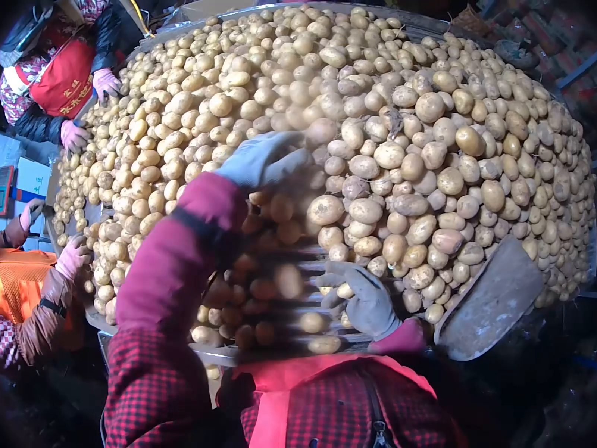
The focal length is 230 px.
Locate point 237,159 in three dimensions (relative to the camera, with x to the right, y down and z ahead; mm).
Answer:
(-90, -94, 320)

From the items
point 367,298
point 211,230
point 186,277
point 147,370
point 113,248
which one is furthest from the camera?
point 113,248

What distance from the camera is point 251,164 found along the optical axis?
31.1 cm

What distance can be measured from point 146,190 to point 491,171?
2.107 feet

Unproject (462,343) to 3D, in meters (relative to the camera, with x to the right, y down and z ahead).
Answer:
(0.350, 0.255, 0.347)

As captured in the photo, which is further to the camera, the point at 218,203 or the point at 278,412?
the point at 218,203

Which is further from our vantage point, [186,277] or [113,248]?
[113,248]

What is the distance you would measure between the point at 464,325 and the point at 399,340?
0.218 m

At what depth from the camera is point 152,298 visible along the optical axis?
8.08 inches

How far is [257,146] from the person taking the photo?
1.064 feet

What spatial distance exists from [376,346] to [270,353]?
0.697 feet

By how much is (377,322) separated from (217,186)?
307 mm

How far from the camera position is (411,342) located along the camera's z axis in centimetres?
29.5

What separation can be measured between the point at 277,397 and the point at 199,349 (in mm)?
293

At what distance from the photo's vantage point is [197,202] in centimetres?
26.4

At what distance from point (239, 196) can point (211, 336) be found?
11.53 inches

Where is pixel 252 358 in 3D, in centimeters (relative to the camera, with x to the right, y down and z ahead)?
(-9.1, 26.4, 39.0)

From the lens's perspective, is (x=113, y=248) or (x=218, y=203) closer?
(x=218, y=203)

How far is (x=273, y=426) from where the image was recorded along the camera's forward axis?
0.126 m

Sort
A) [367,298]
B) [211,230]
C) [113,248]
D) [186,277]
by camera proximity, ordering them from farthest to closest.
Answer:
[113,248] → [367,298] → [211,230] → [186,277]

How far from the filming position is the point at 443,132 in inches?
11.24

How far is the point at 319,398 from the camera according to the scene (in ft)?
0.531

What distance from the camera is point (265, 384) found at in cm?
19.9
